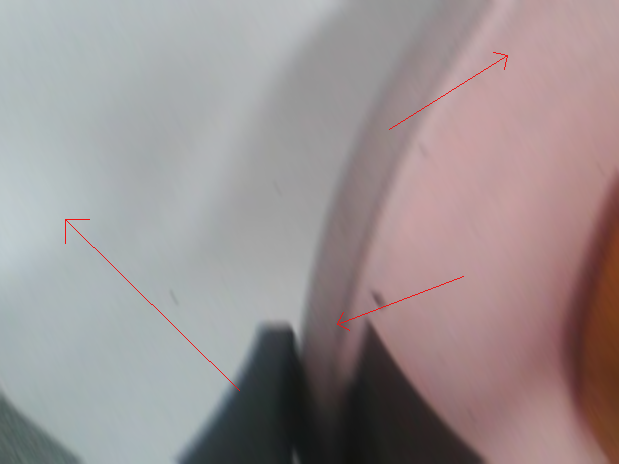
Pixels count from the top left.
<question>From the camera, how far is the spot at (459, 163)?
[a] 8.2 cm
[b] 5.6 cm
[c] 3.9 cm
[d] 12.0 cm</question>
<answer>[d] 12.0 cm</answer>
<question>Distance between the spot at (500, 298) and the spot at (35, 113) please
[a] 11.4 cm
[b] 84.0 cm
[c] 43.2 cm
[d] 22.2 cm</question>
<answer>[a] 11.4 cm</answer>
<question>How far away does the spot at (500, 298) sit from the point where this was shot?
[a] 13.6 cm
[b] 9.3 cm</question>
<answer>[a] 13.6 cm</answer>
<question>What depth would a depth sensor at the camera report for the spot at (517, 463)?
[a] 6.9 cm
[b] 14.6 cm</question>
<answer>[b] 14.6 cm</answer>
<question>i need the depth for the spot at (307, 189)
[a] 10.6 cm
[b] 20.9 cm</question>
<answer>[b] 20.9 cm</answer>
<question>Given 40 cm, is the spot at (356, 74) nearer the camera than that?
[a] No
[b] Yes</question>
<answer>[b] Yes</answer>
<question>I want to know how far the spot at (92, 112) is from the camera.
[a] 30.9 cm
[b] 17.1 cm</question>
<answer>[b] 17.1 cm</answer>
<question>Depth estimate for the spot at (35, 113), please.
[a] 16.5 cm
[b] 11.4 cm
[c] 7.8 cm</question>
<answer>[a] 16.5 cm</answer>
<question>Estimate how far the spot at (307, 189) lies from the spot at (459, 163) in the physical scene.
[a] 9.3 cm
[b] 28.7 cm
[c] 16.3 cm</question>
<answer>[a] 9.3 cm</answer>
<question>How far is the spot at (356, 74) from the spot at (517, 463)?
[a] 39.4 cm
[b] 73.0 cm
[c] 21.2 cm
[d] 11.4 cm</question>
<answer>[d] 11.4 cm</answer>
